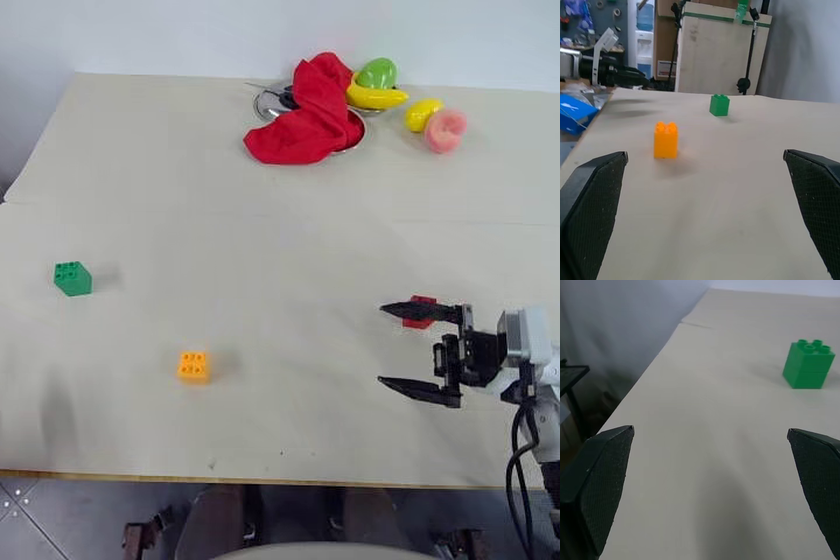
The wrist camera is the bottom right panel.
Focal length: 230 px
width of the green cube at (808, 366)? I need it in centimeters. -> Maybe 4.6 cm.
